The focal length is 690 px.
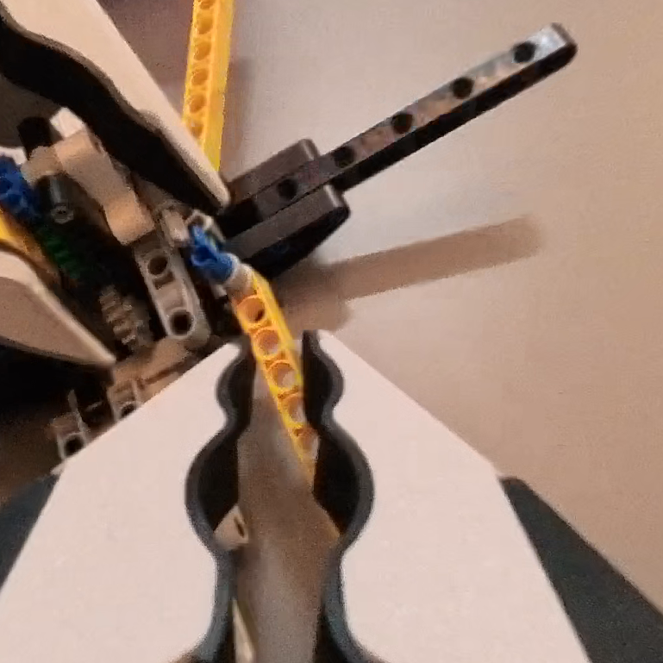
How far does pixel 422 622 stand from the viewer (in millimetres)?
72

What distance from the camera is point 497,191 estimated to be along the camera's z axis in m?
0.21

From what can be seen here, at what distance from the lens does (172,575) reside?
7.5 cm

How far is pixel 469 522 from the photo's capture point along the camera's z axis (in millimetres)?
86

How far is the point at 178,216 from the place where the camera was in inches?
6.04

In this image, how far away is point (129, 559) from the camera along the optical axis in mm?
77

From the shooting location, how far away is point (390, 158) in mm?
181

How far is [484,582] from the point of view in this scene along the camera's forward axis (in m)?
0.08

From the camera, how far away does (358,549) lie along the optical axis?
0.264 ft
